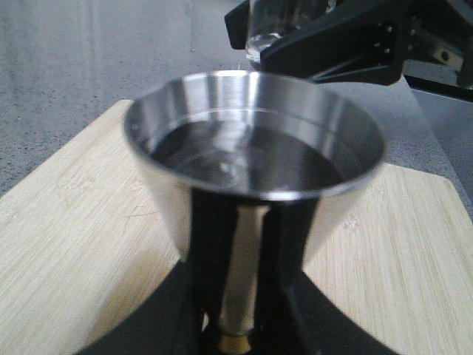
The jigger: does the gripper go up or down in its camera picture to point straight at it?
Up.
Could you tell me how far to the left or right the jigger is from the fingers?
Right by 0.5 centimeters.
